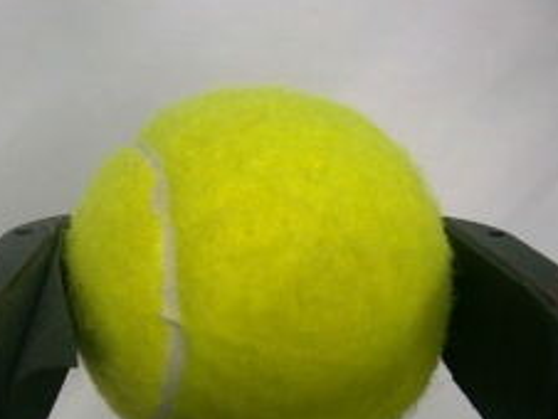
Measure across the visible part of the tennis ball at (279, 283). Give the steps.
True size ≈ 6.6 cm
Edge pixels: (67, 283), (448, 283)
Size in the image = 448 - 67 = 381 px
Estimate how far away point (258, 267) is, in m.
0.08
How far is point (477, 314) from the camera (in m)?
0.09
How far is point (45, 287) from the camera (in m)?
0.09
